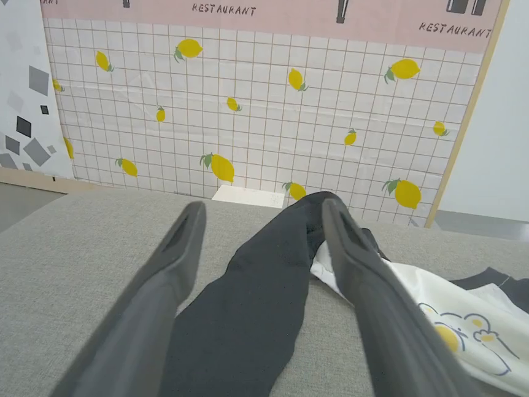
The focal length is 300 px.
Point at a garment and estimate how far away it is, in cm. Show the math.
Location: (237, 326)
Edges: (200, 293), (302, 323)
Span in pixels = sqrt((302 - 200)^2 + (323 - 293)^2) = 106 px
Actual span ≈ 10.0 cm
Depth = focal length * actual span / span in pixels = 300 * 10.0 / 106 = 28.3 cm
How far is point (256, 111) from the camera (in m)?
0.90
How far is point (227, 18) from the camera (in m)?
0.81
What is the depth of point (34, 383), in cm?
21.6
